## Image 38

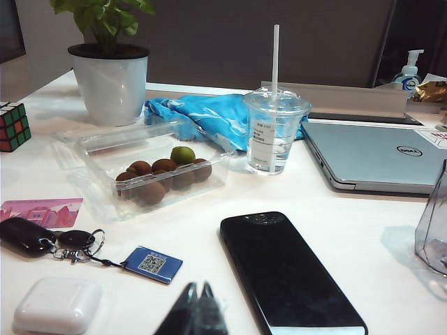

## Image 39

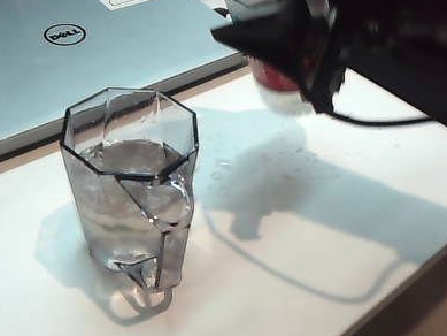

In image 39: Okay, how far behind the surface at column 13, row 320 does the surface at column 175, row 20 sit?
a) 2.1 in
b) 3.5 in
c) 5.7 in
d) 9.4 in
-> d) 9.4 in
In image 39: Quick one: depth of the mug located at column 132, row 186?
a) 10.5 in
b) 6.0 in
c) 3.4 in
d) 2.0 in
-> a) 10.5 in
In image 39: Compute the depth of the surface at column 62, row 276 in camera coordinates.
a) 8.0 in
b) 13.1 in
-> b) 13.1 in
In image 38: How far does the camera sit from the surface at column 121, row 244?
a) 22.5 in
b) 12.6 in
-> b) 12.6 in
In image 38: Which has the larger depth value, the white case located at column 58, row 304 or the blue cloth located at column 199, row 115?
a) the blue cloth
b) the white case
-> a) the blue cloth
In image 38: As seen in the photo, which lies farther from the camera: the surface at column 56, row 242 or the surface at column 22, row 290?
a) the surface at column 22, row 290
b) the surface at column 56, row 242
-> b) the surface at column 56, row 242
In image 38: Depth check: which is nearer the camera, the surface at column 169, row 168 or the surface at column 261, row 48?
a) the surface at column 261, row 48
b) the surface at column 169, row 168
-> b) the surface at column 169, row 168
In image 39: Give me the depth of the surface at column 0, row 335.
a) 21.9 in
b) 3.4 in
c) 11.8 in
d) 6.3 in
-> c) 11.8 in
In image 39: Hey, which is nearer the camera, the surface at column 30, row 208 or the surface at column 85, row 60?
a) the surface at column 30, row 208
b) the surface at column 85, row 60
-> a) the surface at column 30, row 208
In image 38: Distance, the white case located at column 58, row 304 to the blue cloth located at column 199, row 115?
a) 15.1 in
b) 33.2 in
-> a) 15.1 in
